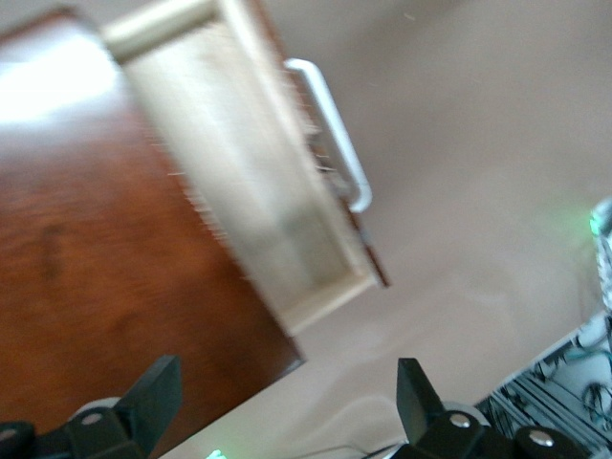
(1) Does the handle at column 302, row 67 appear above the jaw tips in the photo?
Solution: yes
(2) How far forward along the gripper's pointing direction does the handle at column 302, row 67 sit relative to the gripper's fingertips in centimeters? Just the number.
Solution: 20.6
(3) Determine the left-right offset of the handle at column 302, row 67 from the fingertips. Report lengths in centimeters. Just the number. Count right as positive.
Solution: 0.4
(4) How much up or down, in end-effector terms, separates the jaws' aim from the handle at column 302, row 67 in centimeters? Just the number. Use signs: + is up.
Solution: 20.3
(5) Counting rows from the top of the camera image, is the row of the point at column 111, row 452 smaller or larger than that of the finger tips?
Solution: larger
